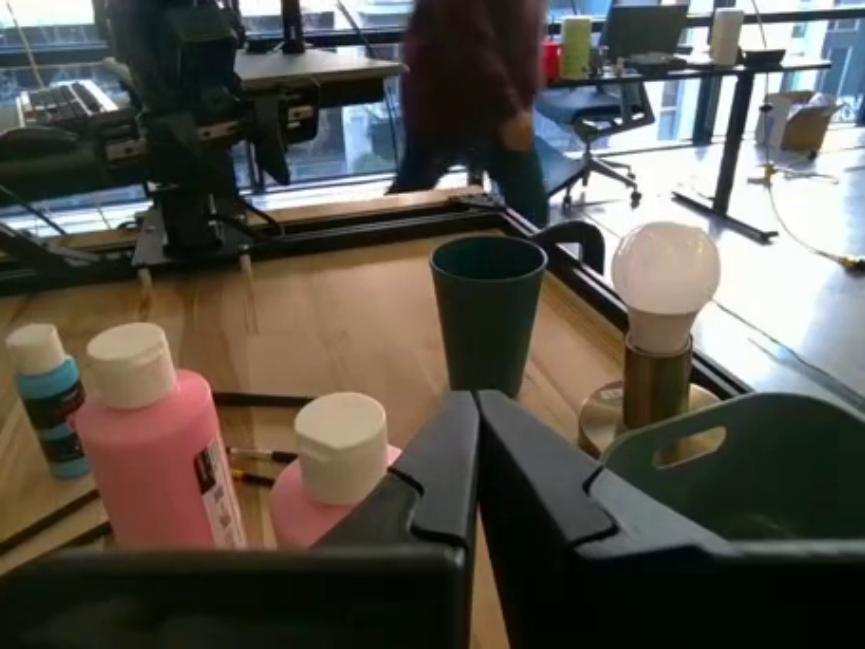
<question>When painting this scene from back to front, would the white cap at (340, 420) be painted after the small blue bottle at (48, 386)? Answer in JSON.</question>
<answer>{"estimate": "yes"}</answer>
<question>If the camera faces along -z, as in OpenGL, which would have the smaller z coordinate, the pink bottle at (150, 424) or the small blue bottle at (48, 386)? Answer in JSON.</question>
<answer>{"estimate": "the small blue bottle"}</answer>
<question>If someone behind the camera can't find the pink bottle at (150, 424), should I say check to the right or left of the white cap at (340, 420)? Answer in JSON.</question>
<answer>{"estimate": "left"}</answer>
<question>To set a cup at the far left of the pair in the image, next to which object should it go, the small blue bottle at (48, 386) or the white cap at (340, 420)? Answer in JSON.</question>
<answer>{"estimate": "the small blue bottle"}</answer>
